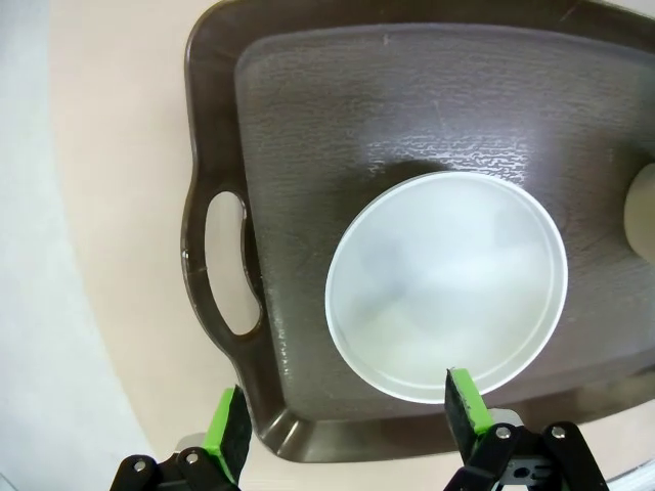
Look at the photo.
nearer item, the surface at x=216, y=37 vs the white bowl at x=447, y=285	The surface at x=216, y=37
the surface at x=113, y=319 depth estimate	0.23 metres
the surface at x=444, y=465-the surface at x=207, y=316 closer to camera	The surface at x=207, y=316
